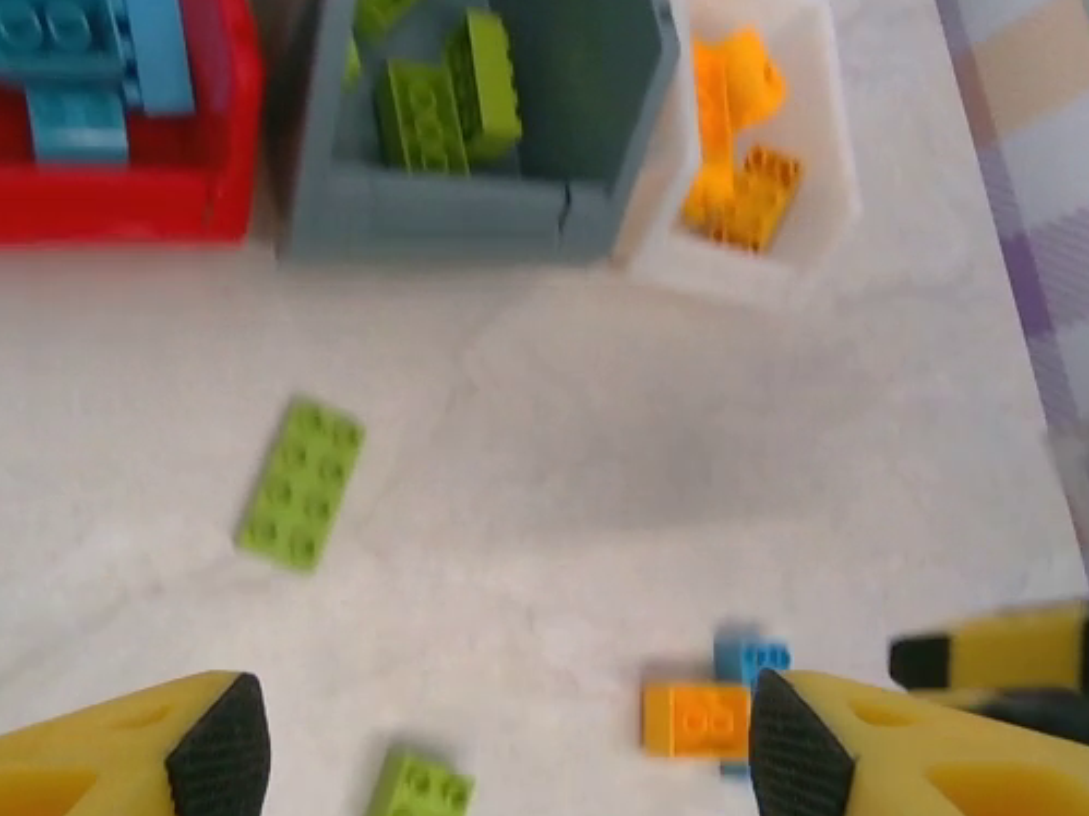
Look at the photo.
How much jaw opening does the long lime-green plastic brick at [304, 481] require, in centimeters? approx. 3.3 centimeters
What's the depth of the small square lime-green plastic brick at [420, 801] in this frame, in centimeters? approx. 32.0 centimeters
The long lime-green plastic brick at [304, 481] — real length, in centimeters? approx. 6.6 centimeters
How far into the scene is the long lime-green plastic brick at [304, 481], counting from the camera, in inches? approx. 13.3 inches
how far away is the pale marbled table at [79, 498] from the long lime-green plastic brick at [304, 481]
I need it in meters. approx. 0.081 meters
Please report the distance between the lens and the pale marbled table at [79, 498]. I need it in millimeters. approx. 307 millimeters
